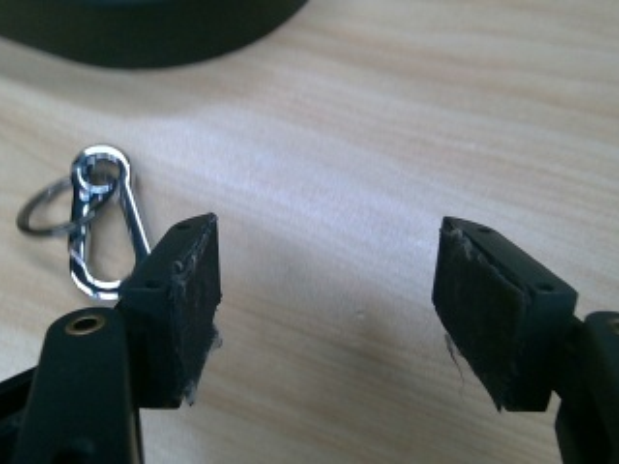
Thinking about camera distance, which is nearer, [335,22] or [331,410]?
[331,410]

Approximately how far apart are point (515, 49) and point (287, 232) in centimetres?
11.5

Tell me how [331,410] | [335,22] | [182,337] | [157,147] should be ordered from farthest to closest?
[335,22] > [157,147] > [331,410] > [182,337]

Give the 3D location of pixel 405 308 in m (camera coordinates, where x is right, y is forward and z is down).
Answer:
(0.029, 0.127, 0.023)

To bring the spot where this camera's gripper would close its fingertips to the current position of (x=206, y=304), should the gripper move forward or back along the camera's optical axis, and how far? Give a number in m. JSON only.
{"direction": "back", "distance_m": 0.025}

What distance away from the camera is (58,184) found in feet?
0.43

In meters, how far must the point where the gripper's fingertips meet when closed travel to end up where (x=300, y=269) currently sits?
0.02

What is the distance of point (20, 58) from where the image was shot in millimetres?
145

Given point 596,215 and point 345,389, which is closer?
point 345,389

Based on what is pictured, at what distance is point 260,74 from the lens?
15.0 cm

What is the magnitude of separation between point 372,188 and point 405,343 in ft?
0.16

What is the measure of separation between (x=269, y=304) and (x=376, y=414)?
4.3 centimetres

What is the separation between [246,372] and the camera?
0.386 feet

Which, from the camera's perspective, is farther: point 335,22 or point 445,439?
point 335,22

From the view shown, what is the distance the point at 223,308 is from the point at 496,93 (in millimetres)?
123

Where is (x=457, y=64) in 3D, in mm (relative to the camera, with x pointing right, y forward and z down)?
(55, 159, -63)

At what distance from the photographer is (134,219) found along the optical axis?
12.7 cm

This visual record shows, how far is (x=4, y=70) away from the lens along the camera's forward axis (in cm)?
14.3

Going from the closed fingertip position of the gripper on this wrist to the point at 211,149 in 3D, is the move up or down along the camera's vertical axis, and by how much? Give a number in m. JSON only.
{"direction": "up", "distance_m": 0.034}

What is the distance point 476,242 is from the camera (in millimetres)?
87

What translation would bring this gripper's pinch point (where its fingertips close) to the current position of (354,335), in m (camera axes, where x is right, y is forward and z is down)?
(0.009, 0.011, 0.024)

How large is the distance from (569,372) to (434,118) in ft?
0.34

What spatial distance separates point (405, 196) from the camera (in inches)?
5.49

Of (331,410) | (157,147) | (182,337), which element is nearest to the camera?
(182,337)

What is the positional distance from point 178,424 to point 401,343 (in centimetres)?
6.6

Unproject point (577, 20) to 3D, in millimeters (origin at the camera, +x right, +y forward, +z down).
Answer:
(107, 171, -84)

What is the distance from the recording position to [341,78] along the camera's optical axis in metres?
0.15
